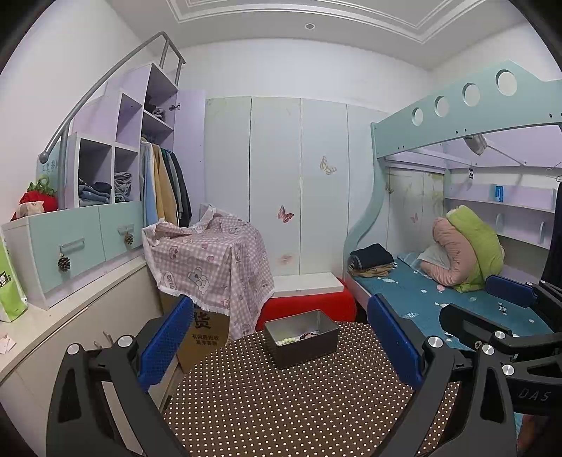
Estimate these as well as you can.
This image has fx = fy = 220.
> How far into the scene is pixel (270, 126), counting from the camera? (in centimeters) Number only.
157.6
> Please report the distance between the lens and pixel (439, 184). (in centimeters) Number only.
175.7
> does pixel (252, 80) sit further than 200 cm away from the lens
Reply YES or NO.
NO.
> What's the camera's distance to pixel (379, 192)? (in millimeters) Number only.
1713
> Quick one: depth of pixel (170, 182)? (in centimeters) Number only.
121.6
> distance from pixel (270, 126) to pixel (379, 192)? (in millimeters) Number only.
1063
